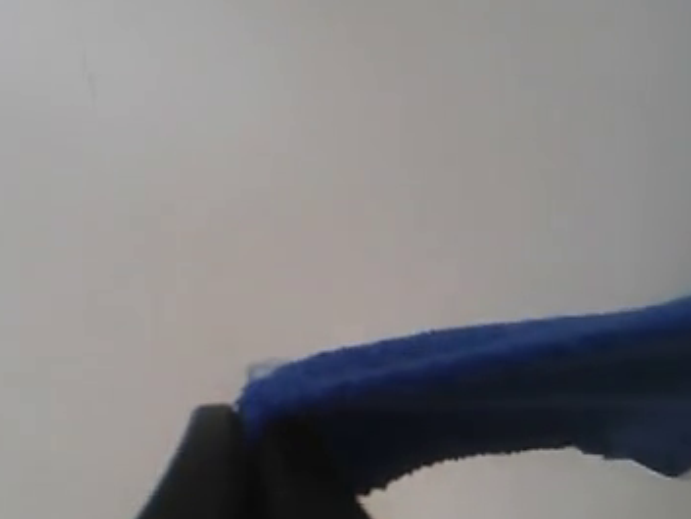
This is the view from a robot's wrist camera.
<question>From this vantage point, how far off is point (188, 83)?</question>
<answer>About 50.3 centimetres from the camera.</answer>
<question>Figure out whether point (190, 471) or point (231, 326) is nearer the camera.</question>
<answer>Point (190, 471) is nearer.</answer>
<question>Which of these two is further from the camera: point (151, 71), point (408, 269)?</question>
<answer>Point (151, 71) is the more distant one.</answer>
